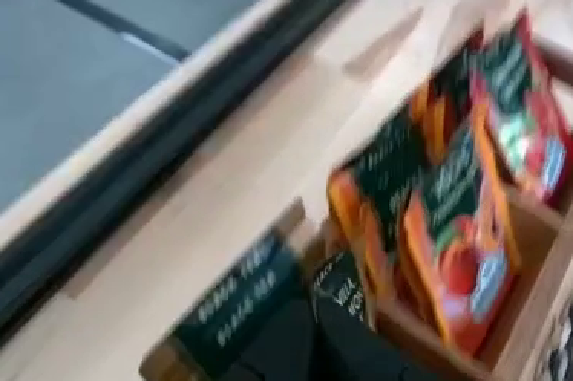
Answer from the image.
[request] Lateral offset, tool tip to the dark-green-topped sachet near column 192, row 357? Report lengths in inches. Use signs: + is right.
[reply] -1.1
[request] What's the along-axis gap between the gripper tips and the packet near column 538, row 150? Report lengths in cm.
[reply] 10.9
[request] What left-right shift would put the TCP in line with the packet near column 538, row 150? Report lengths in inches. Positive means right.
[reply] 4.0
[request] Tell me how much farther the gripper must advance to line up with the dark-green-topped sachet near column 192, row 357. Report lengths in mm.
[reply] 9
